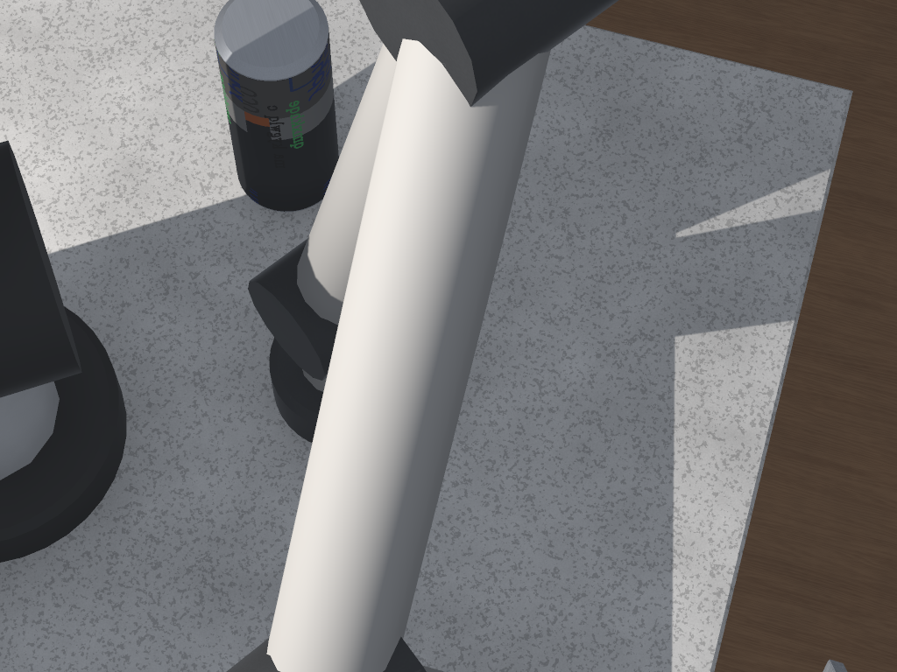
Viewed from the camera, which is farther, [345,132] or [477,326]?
[345,132]

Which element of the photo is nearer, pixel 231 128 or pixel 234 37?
pixel 234 37

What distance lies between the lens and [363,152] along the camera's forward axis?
26.72 inches

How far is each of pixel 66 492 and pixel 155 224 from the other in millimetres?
166

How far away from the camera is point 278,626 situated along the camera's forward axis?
628 mm

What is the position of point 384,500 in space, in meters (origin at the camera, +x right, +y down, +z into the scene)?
(-0.019, 0.049, 0.598)

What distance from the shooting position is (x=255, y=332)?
3.289ft

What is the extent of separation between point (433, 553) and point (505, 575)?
36 mm

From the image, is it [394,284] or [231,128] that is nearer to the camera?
[394,284]

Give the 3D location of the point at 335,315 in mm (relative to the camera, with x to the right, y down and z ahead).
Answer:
(-48, -9, 856)

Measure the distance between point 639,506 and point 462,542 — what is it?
87 mm

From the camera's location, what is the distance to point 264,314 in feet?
2.955

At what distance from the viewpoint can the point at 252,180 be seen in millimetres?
1008

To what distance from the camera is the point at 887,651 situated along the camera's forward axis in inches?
67.66

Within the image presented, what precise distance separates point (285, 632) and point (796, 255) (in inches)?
18.91

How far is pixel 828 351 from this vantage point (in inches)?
72.40

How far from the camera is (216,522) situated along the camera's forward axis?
96.0cm

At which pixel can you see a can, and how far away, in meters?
[278, 99], 0.928 meters
